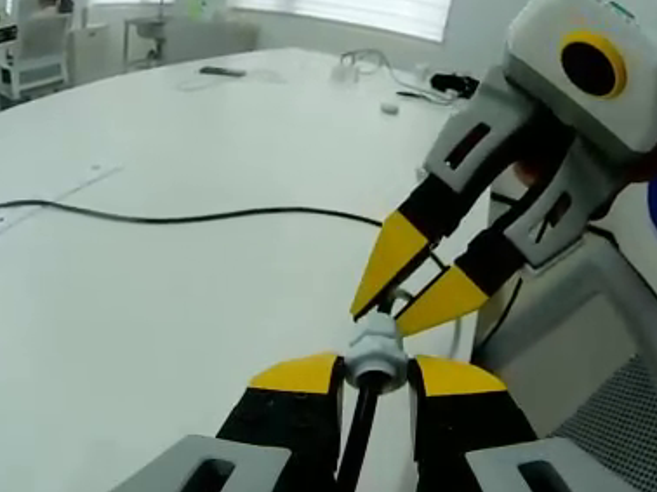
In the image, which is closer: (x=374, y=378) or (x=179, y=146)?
(x=374, y=378)

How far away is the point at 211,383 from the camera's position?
0.940 ft

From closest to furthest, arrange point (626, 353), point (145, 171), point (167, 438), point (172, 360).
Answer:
1. point (626, 353)
2. point (167, 438)
3. point (172, 360)
4. point (145, 171)

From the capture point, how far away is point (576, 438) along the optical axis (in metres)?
0.20

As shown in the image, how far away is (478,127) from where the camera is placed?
0.501 ft

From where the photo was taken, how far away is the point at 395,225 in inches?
6.26

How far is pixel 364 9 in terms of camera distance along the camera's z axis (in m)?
2.10

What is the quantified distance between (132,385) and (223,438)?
0.25 meters

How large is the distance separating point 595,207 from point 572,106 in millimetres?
46

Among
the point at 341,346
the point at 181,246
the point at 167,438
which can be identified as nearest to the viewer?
the point at 167,438

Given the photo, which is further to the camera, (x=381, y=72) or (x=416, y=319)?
(x=381, y=72)

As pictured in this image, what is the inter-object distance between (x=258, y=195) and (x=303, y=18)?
7.728 feet

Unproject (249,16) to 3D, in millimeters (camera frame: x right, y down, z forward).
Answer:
(-687, -1778, 2462)

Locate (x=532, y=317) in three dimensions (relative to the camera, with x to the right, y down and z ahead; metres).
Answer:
(0.190, 0.074, 0.306)

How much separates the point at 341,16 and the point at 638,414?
2655 millimetres

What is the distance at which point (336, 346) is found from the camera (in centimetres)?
34.1

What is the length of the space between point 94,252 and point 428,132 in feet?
2.76

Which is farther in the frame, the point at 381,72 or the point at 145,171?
the point at 381,72

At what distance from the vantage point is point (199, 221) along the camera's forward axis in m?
0.47

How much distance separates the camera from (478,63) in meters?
1.94

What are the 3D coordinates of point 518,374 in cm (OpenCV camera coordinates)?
(17.3, 12.8, 30.0)

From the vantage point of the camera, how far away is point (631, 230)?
1.73 metres

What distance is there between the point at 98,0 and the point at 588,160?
5024 mm
